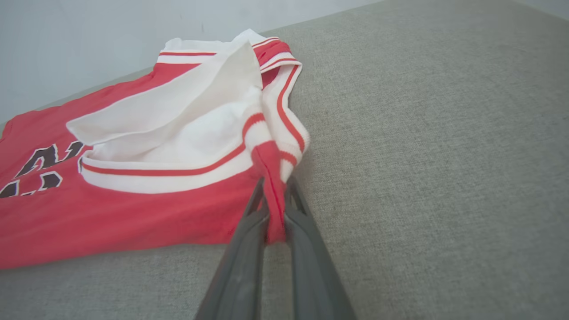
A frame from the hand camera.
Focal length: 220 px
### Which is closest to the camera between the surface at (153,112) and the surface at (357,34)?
Closer: the surface at (153,112)

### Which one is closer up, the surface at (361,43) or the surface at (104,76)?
The nearer one is the surface at (361,43).

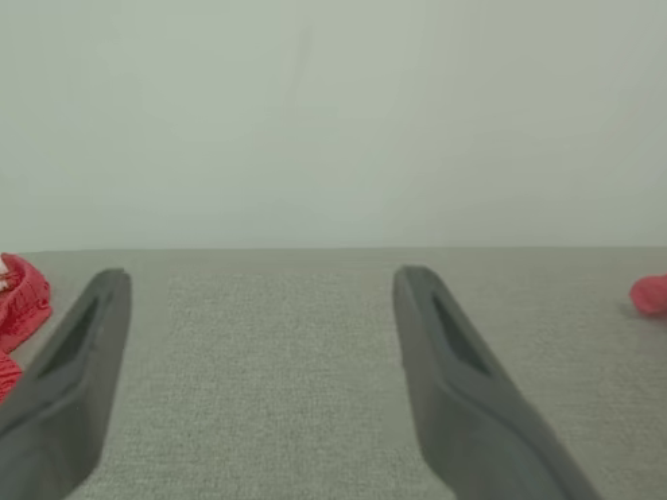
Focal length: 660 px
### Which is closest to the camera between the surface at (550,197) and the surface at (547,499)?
Closer: the surface at (547,499)

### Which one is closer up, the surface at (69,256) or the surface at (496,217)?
The nearer one is the surface at (69,256).

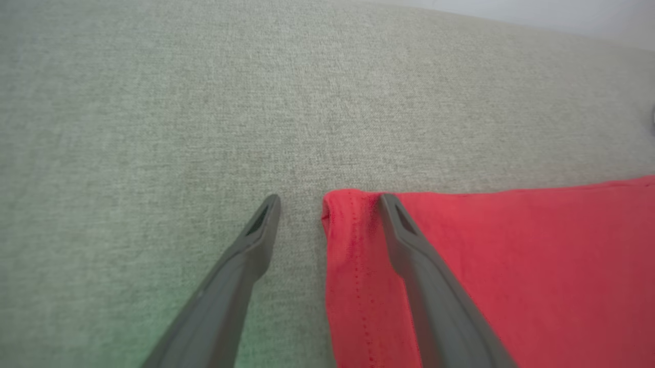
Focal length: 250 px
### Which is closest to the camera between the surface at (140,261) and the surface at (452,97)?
Closer: the surface at (140,261)

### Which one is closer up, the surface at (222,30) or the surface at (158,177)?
The nearer one is the surface at (158,177).

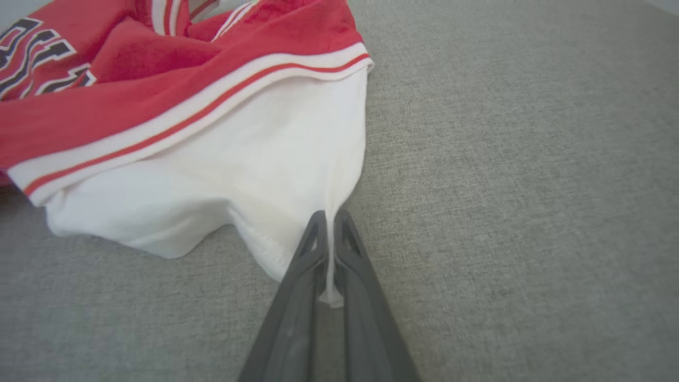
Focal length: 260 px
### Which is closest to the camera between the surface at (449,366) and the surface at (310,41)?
Closer: the surface at (449,366)

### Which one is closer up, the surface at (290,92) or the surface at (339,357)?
The nearer one is the surface at (339,357).

